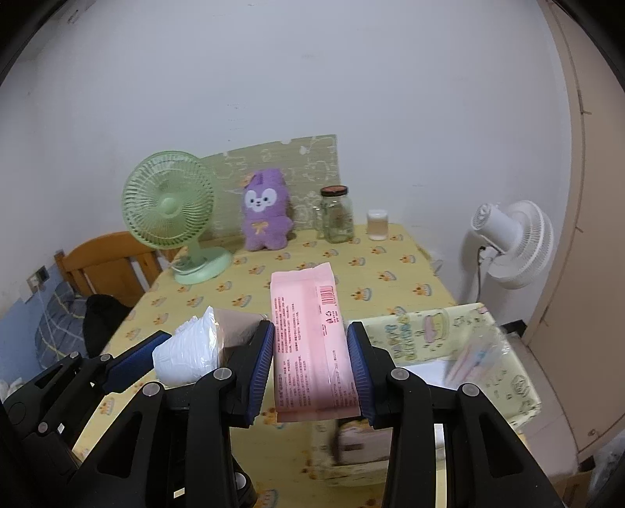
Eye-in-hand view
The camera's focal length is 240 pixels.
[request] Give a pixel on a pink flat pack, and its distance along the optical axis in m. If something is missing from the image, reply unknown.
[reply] 309,344, 0.11 metres
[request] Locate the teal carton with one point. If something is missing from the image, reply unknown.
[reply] unknown
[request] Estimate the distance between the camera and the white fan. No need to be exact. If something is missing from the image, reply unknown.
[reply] Approx. 0.51 metres.
